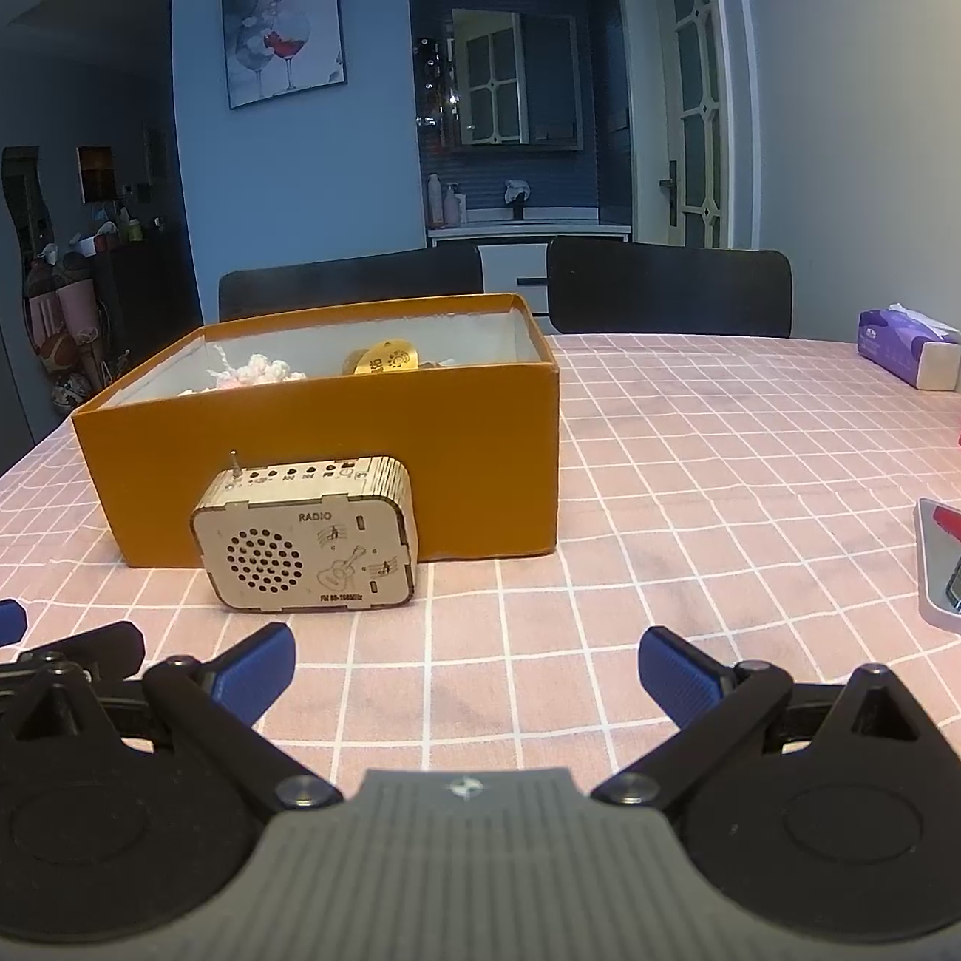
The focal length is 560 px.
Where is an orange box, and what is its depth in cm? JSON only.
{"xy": [471, 429], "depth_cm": 28.2}
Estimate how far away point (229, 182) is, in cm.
166.5
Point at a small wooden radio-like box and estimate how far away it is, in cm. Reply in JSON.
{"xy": [311, 535], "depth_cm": 26.5}
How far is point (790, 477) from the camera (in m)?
0.385
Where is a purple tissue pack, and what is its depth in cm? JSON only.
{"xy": [919, 348], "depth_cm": 53.7}
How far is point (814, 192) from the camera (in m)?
0.812
